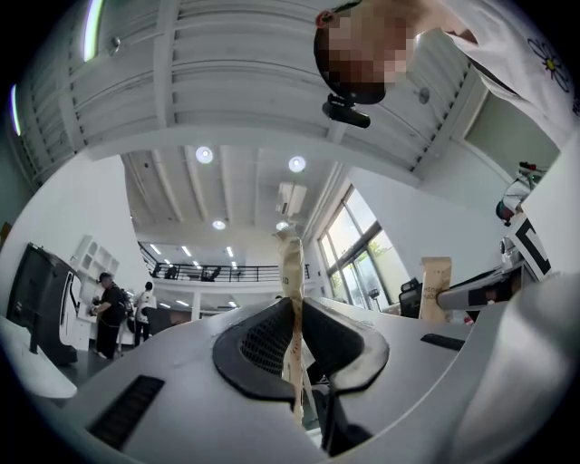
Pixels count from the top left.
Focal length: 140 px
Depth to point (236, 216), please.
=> 6062 millimeters
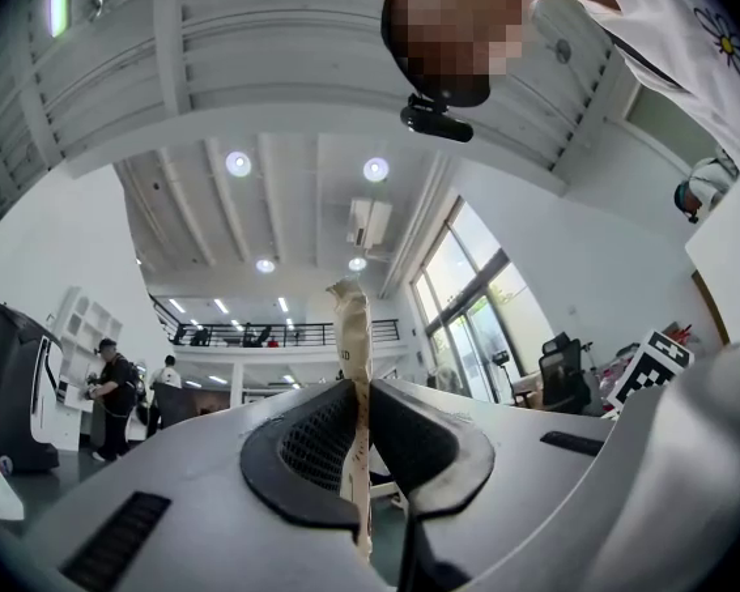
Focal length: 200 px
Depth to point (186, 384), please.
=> 4699 millimeters
